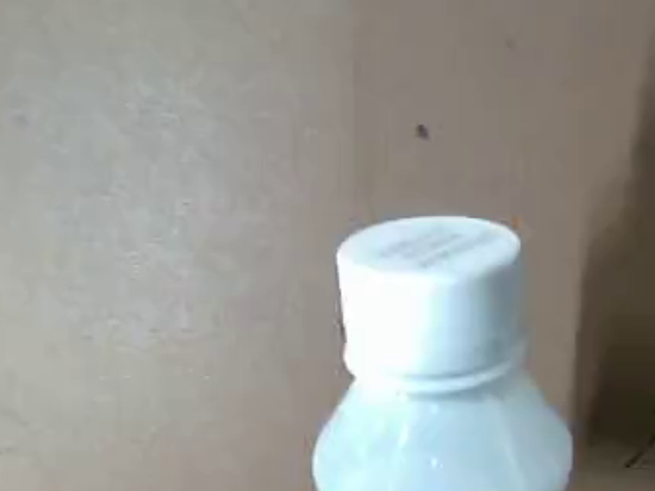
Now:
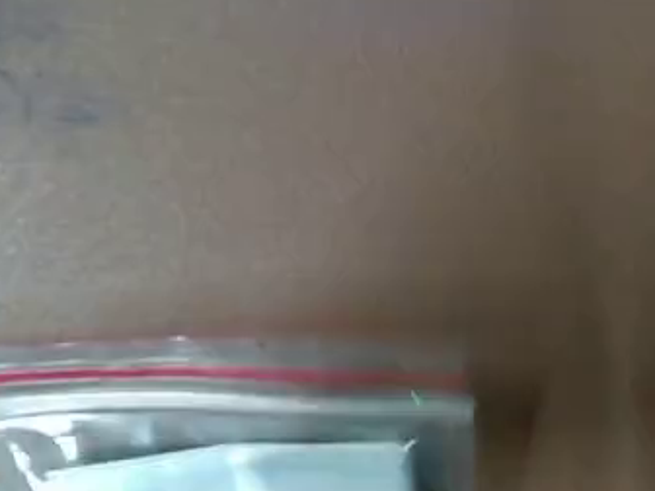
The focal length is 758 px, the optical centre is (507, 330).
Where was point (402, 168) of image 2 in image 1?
out of view
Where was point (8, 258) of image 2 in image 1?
out of view
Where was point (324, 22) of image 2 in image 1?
out of view
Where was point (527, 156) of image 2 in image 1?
out of view
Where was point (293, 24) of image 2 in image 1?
out of view
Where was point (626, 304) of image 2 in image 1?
out of view
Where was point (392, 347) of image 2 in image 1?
out of view
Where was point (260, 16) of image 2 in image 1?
out of view
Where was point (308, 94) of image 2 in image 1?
out of view
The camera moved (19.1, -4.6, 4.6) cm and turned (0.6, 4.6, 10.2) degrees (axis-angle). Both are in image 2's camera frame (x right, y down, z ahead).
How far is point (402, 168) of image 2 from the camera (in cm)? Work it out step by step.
Match in image 1: out of view, so can't triangulate
Depth ≈ 11.1 cm
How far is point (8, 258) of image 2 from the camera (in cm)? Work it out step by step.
Match in image 1: out of view, so can't triangulate
Depth ≈ 11.6 cm
